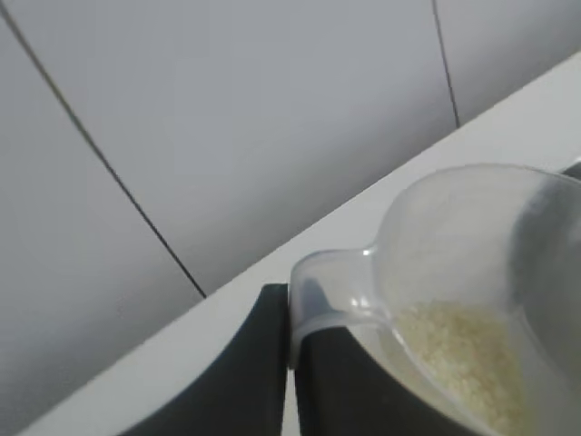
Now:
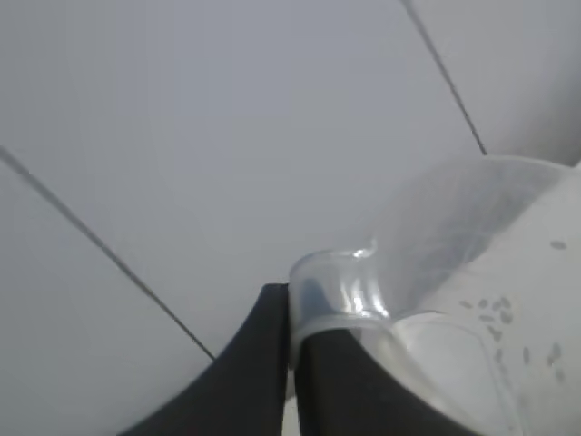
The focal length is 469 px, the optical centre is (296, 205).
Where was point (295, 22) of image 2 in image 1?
out of view
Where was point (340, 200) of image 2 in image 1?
[312, 80]
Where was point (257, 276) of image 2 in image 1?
[216, 139]
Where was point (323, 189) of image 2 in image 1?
[297, 64]
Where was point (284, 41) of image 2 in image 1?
out of view
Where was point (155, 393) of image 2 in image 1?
[92, 239]
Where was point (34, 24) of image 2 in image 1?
out of view
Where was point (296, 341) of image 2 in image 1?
on the gripper
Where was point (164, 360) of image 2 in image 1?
[107, 205]
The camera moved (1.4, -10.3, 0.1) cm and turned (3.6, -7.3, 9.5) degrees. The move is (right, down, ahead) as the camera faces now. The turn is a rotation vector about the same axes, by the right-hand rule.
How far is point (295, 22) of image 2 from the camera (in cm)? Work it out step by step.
Match in image 1: out of view, so can't triangulate
Depth ≈ 44.4 cm
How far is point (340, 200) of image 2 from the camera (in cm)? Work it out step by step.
Match in image 1: (312, 80)
Lens distortion: small
Without the rotation = (312, 80) rotated by (-3.6, 7.3, -9.5) degrees = (353, 104)
Parallax in y = 104 - 200 = -96 px
Pixels from centre = 104 - 205 = -101 px
Depth = (focal length · move down - pixels from centre · move ahead) / parallax = (469 · (-10.3) - (-101) · 0.1) / (-96) = (-4830.7 - (-10.1)) / (-96) = -4820.6 / (-96) = 50.2 cm
